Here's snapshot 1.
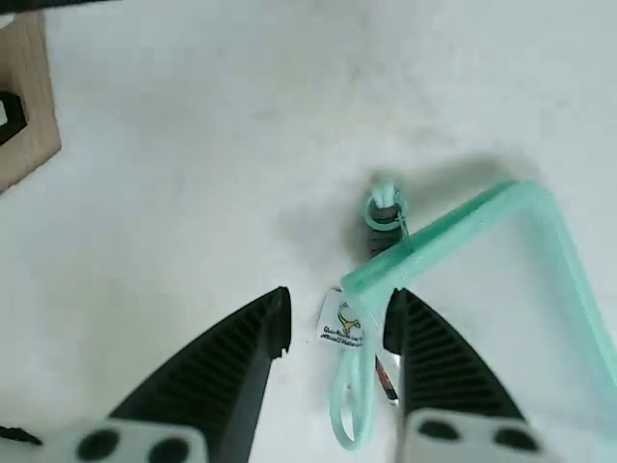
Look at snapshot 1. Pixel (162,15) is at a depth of 8.2 inches.
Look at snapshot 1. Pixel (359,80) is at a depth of 8.7 inches.
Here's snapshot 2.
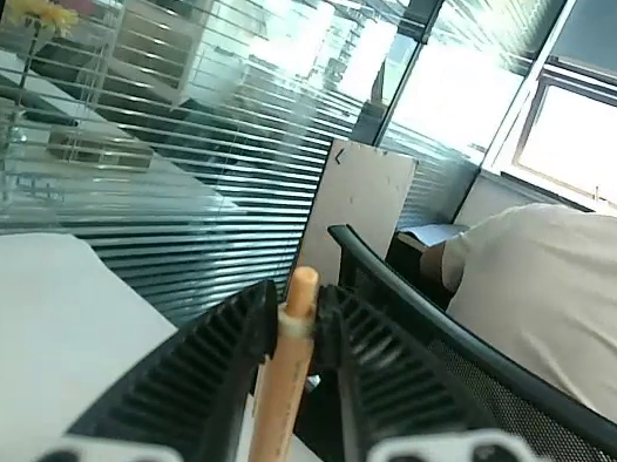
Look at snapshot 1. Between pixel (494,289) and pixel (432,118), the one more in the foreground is pixel (432,118).
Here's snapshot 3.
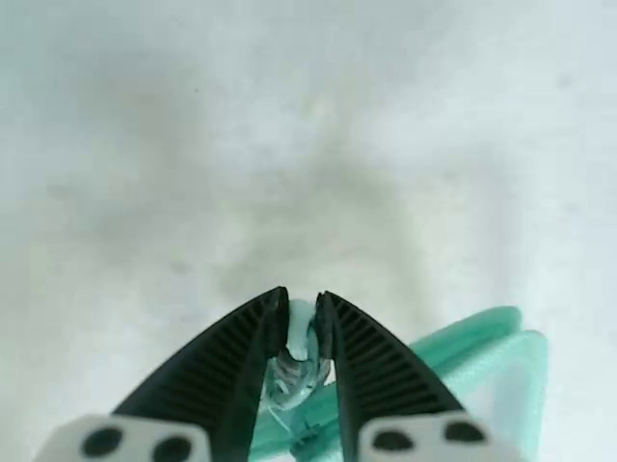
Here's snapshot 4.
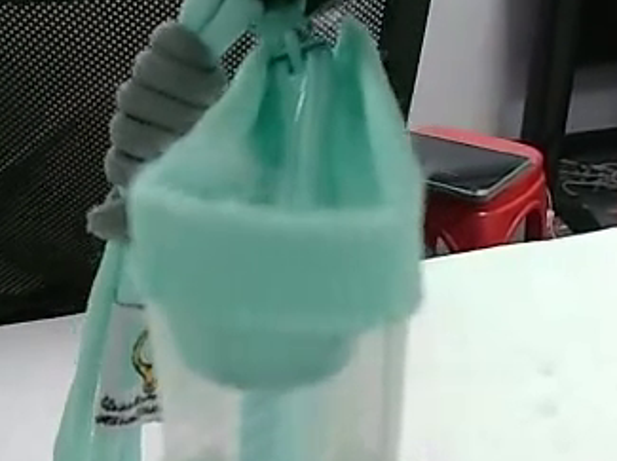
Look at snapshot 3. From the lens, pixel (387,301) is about 9.0 inches away.
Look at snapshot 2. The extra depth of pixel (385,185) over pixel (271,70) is 17.2 inches.
